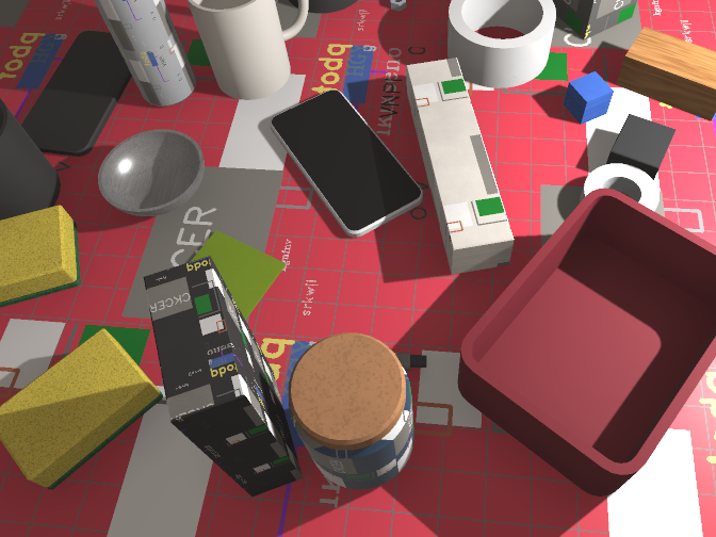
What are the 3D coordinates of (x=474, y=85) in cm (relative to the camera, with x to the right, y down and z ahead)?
(11.2, -17.6, 63.0)

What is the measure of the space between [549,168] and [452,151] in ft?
0.31

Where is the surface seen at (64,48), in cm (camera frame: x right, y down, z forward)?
(-30.4, -22.9, 70.7)

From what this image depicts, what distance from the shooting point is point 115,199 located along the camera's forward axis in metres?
0.58

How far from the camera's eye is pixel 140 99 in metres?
0.66

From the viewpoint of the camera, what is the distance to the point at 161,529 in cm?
44.9

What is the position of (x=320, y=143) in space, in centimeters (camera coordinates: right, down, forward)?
(-3.4, -11.3, 59.9)

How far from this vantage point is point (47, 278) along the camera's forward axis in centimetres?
53.5

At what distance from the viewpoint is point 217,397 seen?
0.32 meters

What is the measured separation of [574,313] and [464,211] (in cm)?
11.6

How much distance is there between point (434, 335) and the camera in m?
0.50

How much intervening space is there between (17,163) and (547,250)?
0.42 meters

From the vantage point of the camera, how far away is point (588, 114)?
1.924 ft

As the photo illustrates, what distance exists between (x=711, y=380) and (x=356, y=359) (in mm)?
268

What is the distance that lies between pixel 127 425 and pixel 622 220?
1.296ft

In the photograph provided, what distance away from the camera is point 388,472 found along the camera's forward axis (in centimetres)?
42.6

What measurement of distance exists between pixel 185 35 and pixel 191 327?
0.47 m

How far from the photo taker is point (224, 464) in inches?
15.05
